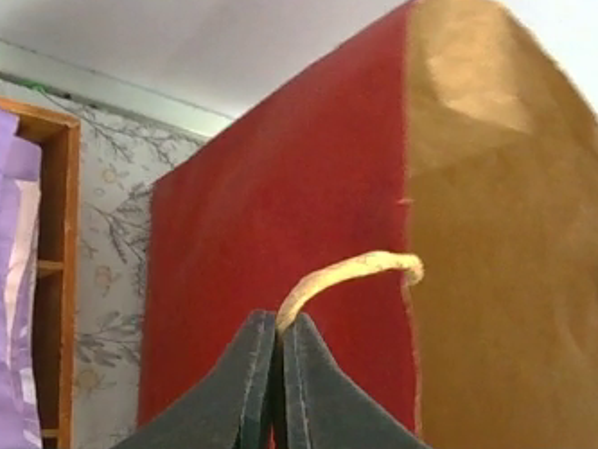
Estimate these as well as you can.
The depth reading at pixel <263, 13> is 16 inches.
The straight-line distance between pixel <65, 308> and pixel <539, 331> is 9 inches.
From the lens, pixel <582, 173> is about 12 inches away.
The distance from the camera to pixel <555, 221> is 12 inches.
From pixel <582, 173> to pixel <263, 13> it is 8 inches.
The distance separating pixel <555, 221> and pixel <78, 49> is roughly 12 inches.
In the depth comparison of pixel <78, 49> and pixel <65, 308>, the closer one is pixel <65, 308>.
